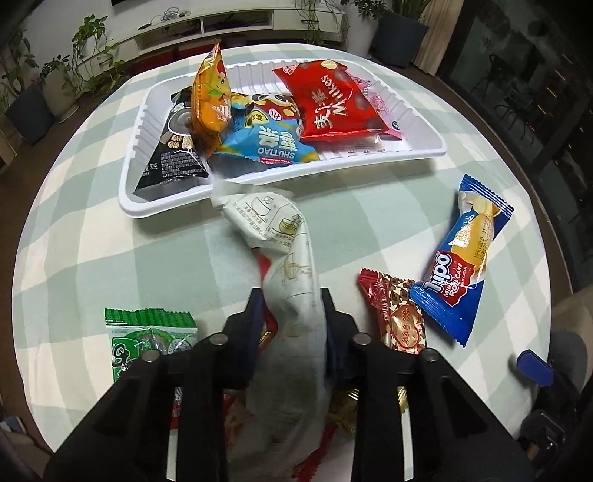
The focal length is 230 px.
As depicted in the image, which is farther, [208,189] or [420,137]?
[420,137]

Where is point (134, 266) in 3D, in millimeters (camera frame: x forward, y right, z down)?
(124, -102, 19)

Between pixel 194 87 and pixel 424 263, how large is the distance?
0.720ft

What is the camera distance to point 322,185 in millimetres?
162

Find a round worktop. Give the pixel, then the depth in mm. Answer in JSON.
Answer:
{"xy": [111, 230], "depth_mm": 132}

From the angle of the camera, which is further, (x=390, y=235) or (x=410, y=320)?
(x=390, y=235)

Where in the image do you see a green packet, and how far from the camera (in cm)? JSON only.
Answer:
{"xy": [148, 334], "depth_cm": 9.9}

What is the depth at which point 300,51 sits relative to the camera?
305 millimetres

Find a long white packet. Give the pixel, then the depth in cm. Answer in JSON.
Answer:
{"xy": [293, 267], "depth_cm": 9.6}

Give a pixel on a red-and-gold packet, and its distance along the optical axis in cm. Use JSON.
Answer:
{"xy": [397, 312], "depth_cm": 11.3}

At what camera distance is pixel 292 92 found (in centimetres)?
18.4

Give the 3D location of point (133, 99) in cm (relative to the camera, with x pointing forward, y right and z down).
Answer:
(21.6, -21.4, -19.0)

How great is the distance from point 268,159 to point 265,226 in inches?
2.63

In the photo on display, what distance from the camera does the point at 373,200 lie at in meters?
0.161

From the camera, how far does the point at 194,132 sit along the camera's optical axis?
0.138 meters

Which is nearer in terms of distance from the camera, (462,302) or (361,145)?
(462,302)

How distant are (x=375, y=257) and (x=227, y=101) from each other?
6.28 inches

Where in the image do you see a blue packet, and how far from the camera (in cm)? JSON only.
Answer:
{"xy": [463, 267], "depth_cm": 12.0}

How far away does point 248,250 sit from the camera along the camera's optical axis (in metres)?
0.138

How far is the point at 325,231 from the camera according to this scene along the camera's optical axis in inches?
5.76

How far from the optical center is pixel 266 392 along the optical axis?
0.074m

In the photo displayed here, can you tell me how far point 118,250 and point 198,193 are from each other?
7.7cm
